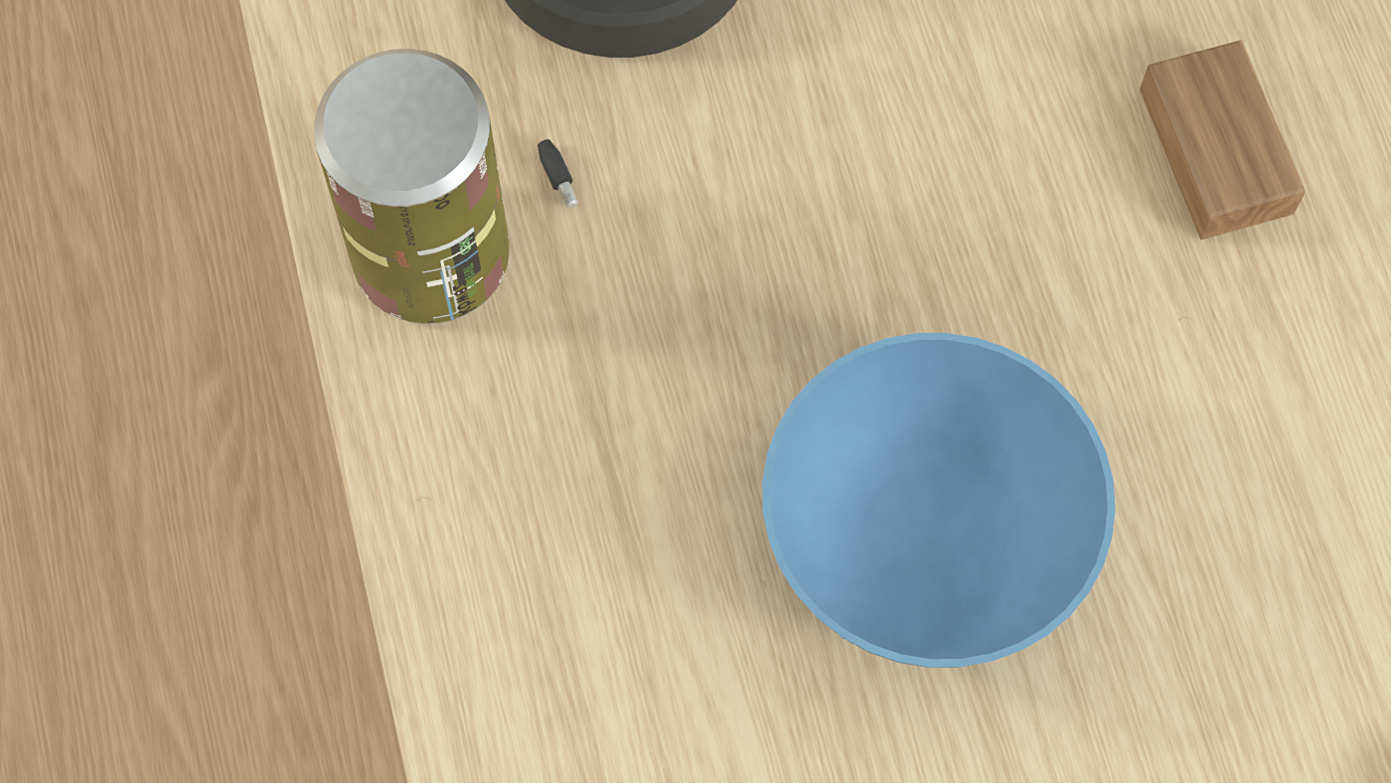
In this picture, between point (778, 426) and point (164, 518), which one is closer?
point (778, 426)

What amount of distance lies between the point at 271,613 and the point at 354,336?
952mm

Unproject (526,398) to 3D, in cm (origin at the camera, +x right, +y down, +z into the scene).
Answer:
(-6.9, 0.3, 104.5)

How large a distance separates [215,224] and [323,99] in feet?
3.791

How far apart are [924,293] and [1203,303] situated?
0.381 ft

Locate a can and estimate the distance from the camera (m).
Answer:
(414, 184), 0.945 m

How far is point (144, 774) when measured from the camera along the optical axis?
1.923 m

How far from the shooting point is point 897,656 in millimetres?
958

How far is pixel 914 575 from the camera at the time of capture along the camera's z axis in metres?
1.014

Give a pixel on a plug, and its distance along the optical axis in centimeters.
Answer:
(556, 172), 107.3 centimeters

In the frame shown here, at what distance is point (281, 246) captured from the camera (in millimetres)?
2081

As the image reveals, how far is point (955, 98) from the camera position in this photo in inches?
43.15

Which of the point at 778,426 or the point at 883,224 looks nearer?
the point at 778,426

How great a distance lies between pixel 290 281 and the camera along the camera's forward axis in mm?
2070

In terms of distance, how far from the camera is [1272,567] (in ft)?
3.347

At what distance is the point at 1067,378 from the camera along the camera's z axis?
3.443ft

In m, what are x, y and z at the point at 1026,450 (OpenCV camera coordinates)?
(0.133, 0.024, 1.021)

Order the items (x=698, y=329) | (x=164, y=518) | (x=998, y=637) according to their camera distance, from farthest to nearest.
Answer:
1. (x=164, y=518)
2. (x=698, y=329)
3. (x=998, y=637)

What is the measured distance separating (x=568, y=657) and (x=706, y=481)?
92mm
